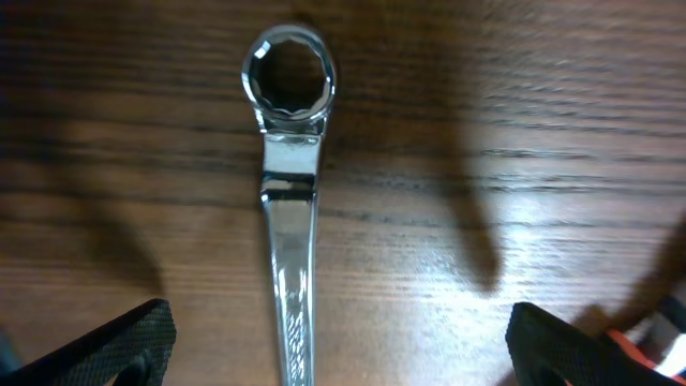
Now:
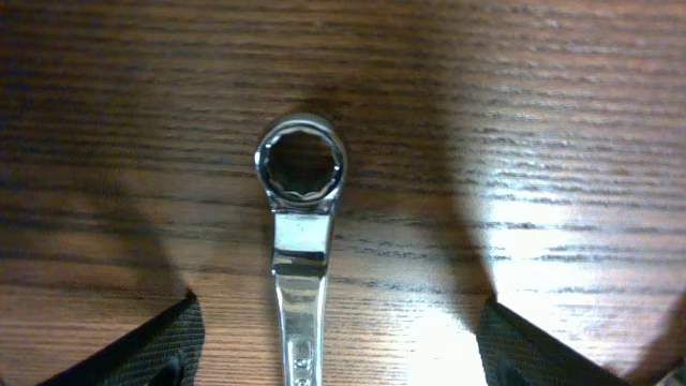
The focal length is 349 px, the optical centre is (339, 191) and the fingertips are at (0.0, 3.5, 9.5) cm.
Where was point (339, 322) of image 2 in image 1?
[331, 258]
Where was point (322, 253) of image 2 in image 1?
[312, 175]
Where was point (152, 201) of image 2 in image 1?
[140, 127]
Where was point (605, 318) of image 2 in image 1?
[595, 254]
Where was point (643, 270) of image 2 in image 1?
[635, 202]
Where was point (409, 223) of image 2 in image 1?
[402, 152]
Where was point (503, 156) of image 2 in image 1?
[497, 77]
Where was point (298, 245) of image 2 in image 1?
[288, 166]
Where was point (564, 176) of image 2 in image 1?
[559, 100]
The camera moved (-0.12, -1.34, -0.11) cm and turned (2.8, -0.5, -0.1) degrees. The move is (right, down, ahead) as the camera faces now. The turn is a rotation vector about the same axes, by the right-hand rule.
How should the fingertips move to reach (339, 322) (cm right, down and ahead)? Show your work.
Same point in image 1: (331, 258)
Lens distortion: small
Without the rotation = (331, 258) rotated by (-2.8, 0.5, 0.1) degrees = (334, 276)
Shift in y = 276 − 322 = -46 px
Pixels from centre = 276 − 191 = 85 px
Depth = (focal length × move down − pixels from centre × move ahead) / shift = (349 × (-1.34) − 85 × (-0.11)) / (-46) = (-467.66 − (-9.35)) / (-46) = -458.31 / (-46) = 10.0 cm
Right of the camera = (x − centre x) × depth / focal length = (339 − 339) × 10.0 / 349 = 0.0 cm
Down from the camera = (y − centre y) × depth / focal length = (322 − 191) × 10.0 / 349 = 3.8 cm
From the fingertips = (right, down, depth) − fingertips = (0.0, 3.8, 10.0) − (0.0, 3.5, 9.5) = (0.0, 0.3, 0.5) cm
Between the fingers? yes
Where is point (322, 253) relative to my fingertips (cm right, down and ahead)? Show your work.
Same point in image 1: (312, 175)
Lens distortion: small
Without the rotation = (312, 175) rotated by (-2.8, 0.5, 0.1) degrees = (315, 192)
Shift in y = 192 − 253 = -61 px
Pixels from centre = 192 − 191 = 1 px
Depth = (focal length × move down − pixels from centre × move ahead) / shift = (349 × (-1.34) − 1 × (-0.11)) / (-61) = (-467.66 − (-0.11)) / (-61) = -467.55 / (-61) = 7.7 cm
Right of the camera = (x − centre x) × depth / focal length = (322 − 339) × 7.7 / 349 = -0.4 cm
Down from the camera = (y − centre y) × depth / focal length = (253 − 191) × 7.7 / 349 = 1.4 cm
From the fingertips = (right, down, depth) − fingertips = (-0.4, 1.4, 7.7) − (0.0, 3.5, 9.5) = (-0.4, -2.1, -1.8) cm
Between the fingers? no
